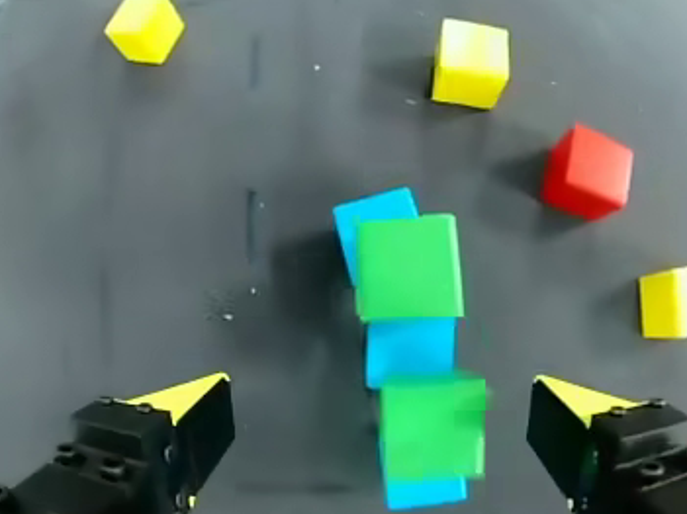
Suppose the red cube at column 588, row 165 and the yellow cube at column 470, row 65 switched positions. On which side of the red cube at column 588, row 165 would the yellow cube at column 470, row 65 then be, right or left? right
If the arm slides the red cube at column 588, row 165 to the left in the image, does that move it toward or away from the yellow cube at column 470, row 65? toward
If the photo were read like a map with north at the top, which of the green cube at column 406, row 257 or the red cube at column 588, row 165 would be further south? the green cube
